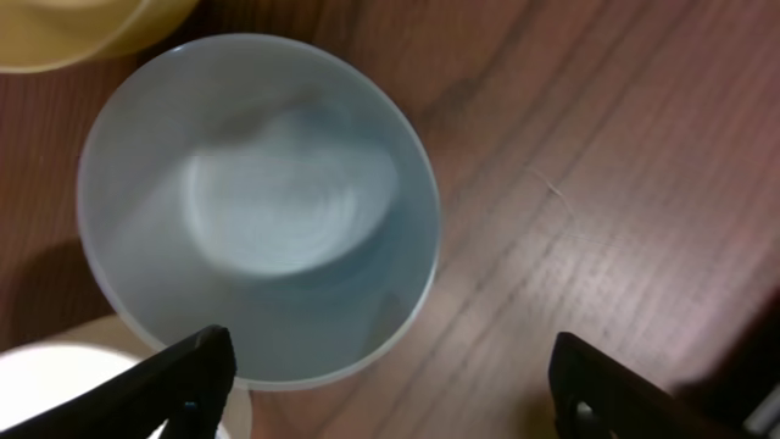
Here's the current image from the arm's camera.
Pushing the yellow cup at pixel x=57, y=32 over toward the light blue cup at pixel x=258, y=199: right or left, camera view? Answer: right
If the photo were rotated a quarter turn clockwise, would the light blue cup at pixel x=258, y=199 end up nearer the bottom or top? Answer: top
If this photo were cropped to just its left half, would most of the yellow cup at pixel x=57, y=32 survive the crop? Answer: yes
